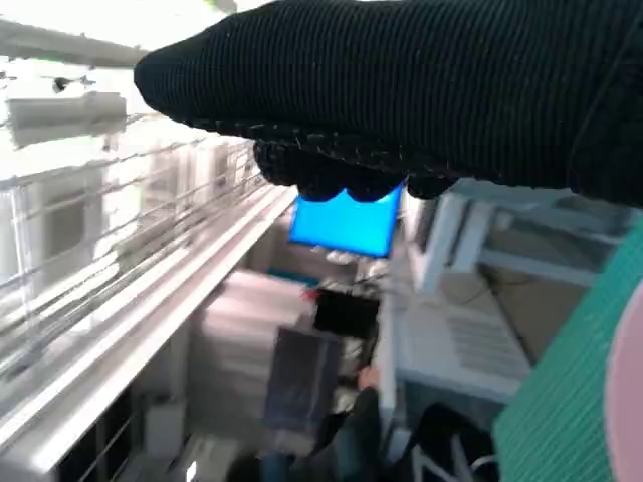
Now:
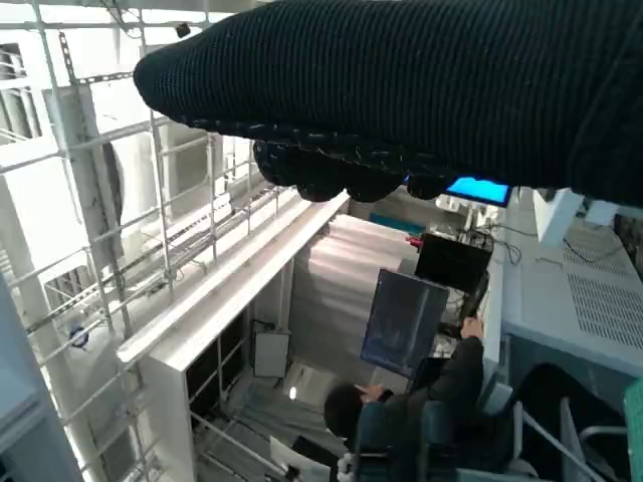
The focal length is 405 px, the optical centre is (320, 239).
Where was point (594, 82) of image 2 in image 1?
on the gripper
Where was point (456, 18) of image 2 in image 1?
on the gripper
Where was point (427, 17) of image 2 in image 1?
on the gripper
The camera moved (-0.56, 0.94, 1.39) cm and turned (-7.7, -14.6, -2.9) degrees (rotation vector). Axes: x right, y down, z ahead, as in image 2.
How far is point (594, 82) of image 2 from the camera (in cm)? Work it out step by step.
Match in image 1: it moves with the camera, so can't triangulate
Estimated depth ≈ 5.2 cm
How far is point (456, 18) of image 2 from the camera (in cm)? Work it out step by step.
Match in image 1: it moves with the camera, so can't triangulate
Estimated depth ≈ 6.0 cm
